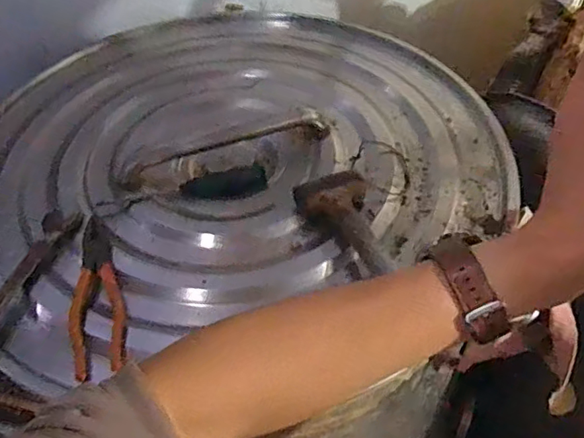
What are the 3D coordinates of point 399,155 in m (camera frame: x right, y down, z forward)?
(0.138, -0.081, 0.675)

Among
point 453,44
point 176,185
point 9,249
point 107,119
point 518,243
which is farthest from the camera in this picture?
point 453,44

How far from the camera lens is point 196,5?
3.060 ft

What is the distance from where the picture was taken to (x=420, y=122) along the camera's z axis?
28.28 inches

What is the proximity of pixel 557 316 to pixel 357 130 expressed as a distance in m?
0.325

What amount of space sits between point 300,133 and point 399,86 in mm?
186

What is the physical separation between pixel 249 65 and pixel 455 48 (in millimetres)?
477

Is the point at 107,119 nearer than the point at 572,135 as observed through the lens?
No

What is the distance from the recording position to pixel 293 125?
701 mm

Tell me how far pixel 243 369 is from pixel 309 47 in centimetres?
57.9

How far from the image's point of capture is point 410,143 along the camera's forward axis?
27.15 inches

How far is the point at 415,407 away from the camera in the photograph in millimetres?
621

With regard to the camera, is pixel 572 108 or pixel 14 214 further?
pixel 14 214

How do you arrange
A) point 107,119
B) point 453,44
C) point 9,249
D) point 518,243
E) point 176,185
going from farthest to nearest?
point 453,44
point 107,119
point 176,185
point 9,249
point 518,243

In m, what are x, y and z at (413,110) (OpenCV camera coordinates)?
(0.168, -0.151, 0.733)

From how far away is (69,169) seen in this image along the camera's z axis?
0.670m

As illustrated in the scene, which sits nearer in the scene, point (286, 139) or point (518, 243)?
point (518, 243)

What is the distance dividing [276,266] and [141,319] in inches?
5.93

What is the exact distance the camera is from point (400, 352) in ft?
1.018

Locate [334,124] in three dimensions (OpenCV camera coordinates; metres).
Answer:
(0.058, -0.127, 0.704)

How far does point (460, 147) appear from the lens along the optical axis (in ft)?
2.252

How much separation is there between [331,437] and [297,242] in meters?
0.205

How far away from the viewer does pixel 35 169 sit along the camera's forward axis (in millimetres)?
668
